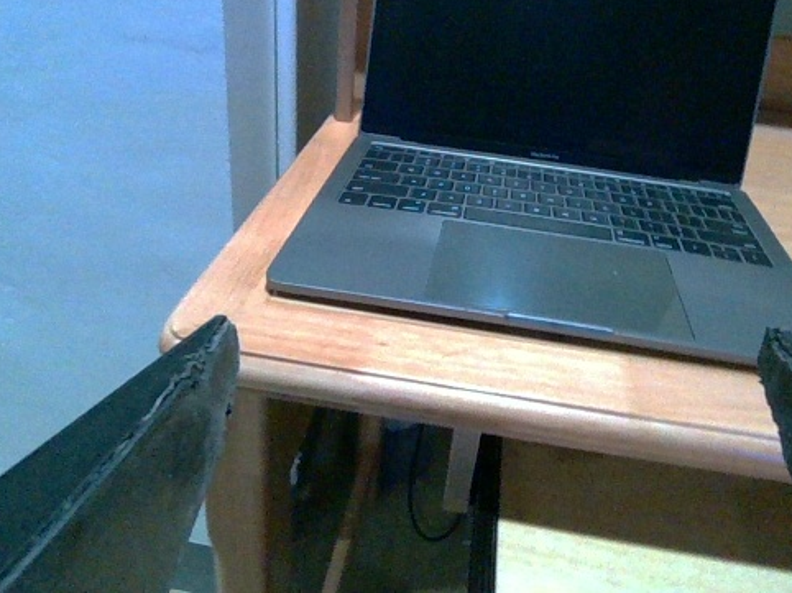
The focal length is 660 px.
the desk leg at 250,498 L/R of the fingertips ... left
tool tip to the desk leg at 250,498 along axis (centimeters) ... 15.4
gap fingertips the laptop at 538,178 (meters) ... 0.393
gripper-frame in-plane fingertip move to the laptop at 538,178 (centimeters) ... 6.4 to the right, then 15.5 down
